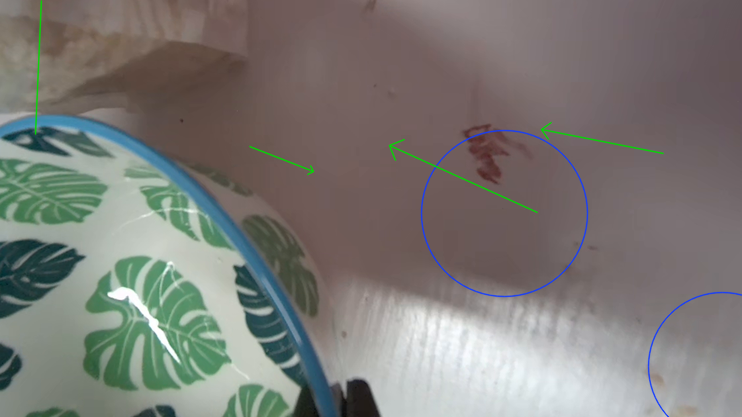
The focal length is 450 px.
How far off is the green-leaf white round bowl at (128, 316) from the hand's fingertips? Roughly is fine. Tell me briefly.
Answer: The green-leaf white round bowl at (128, 316) lies roughly 8 centimeters from the fingertips.
